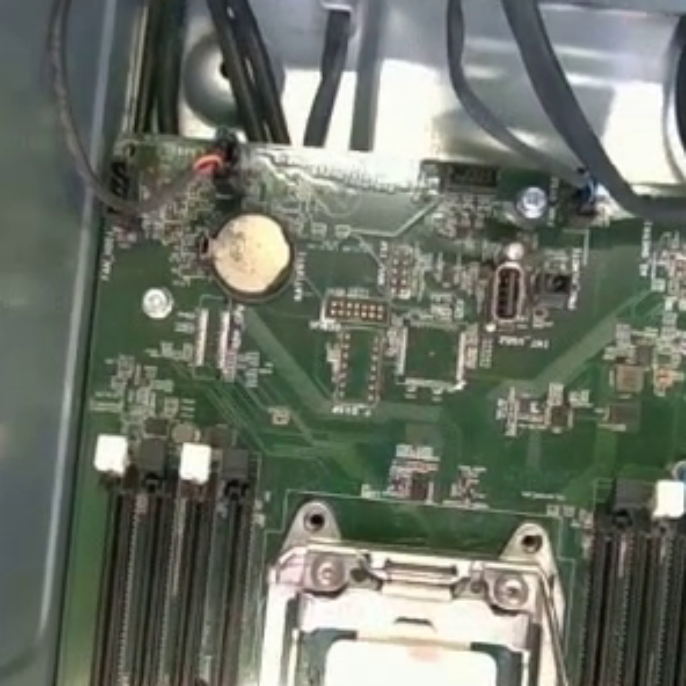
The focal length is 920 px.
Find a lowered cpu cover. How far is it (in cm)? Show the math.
Location: (413, 585)
Endpoints: (260, 683), (555, 683)
Apparent size = 555 - 260 = 295 px
True size ≈ 7.5 cm
Depth = focal length * true size / apparent size = 920 * 7.5 / 295 = 23.4 cm
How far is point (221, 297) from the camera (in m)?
0.239
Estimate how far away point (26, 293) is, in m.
0.200
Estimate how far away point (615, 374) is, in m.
0.237
